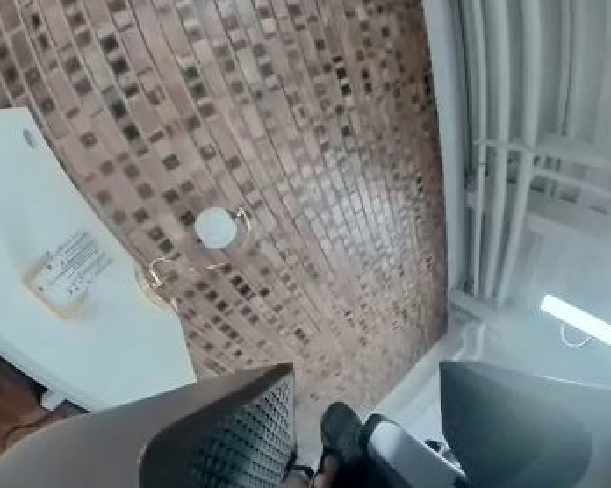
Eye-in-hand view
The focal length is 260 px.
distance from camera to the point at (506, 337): 196.2 centimeters
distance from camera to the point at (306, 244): 124.7 centimeters
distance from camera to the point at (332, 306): 152.5 centimeters
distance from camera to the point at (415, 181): 145.4 centimeters
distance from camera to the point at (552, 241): 160.9 centimeters
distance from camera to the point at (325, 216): 123.7 centimeters
